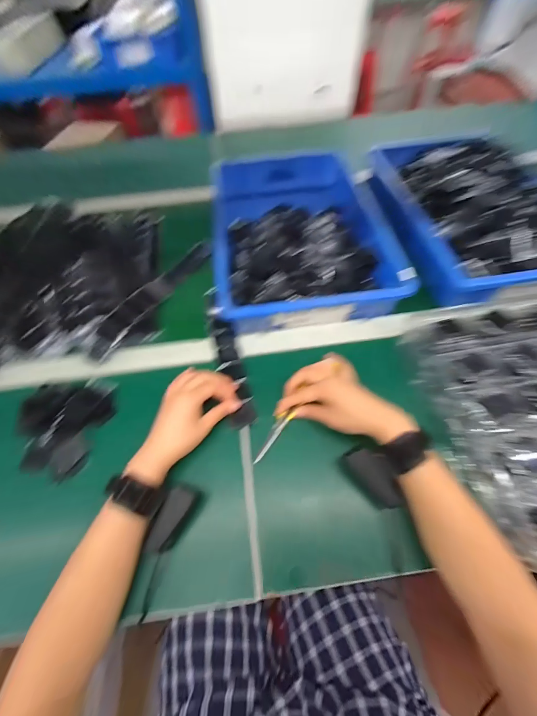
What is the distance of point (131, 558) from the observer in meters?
0.306

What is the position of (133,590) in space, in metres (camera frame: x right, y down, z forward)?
(-0.141, 0.243, 0.299)

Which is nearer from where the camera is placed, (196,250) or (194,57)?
(196,250)

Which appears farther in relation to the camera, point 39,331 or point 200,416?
point 39,331

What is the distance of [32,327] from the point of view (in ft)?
1.464

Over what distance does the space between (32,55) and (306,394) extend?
1.694 m

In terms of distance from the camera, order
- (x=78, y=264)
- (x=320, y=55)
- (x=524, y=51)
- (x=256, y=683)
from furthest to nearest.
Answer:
1. (x=524, y=51)
2. (x=320, y=55)
3. (x=78, y=264)
4. (x=256, y=683)

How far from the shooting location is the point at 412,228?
0.483m

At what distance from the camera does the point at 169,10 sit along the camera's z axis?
3.591 ft

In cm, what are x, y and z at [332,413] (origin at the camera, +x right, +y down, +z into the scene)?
(7.8, 6.8, 35.1)

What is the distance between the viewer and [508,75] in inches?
46.64

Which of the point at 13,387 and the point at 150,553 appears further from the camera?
the point at 13,387

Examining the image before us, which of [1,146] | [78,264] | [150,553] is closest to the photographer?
[150,553]

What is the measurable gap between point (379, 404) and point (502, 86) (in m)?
1.742

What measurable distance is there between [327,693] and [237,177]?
2.848ft

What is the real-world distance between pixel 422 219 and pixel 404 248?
7.7cm

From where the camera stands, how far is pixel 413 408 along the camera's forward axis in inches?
15.88

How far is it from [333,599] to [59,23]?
2.081 m

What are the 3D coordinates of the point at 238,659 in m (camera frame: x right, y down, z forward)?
(-0.043, 0.428, 0.405)

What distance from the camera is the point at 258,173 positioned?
0.612 meters

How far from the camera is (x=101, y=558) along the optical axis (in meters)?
0.287

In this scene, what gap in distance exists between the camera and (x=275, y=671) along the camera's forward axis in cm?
42.9

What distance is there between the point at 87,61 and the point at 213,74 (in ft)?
1.553
